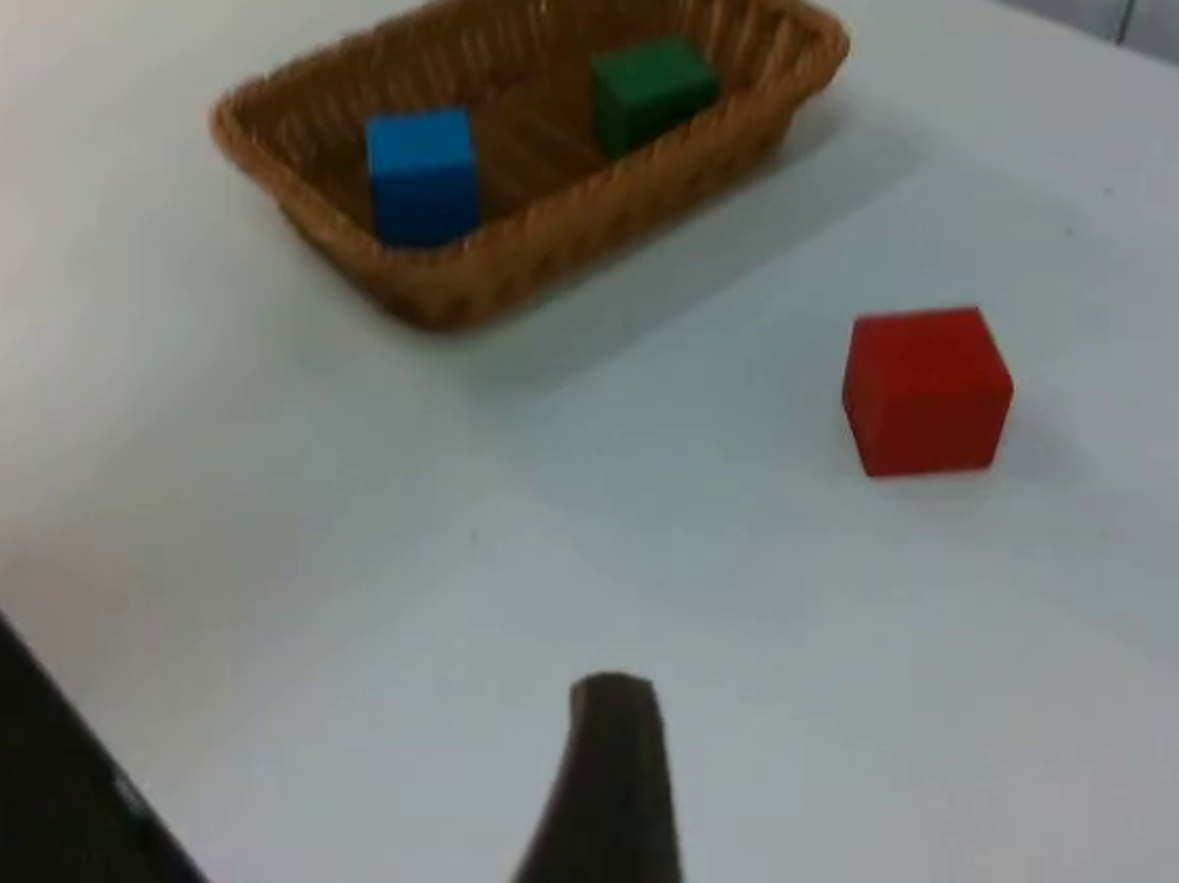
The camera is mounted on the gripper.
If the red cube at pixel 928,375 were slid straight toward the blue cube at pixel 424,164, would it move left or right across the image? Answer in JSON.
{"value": "left"}
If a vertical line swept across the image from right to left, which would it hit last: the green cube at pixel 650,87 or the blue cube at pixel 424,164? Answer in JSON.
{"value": "the blue cube"}
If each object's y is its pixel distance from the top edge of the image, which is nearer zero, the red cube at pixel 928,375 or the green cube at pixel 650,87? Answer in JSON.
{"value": "the green cube"}
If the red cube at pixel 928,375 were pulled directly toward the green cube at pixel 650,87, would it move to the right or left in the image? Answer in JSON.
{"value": "left"}
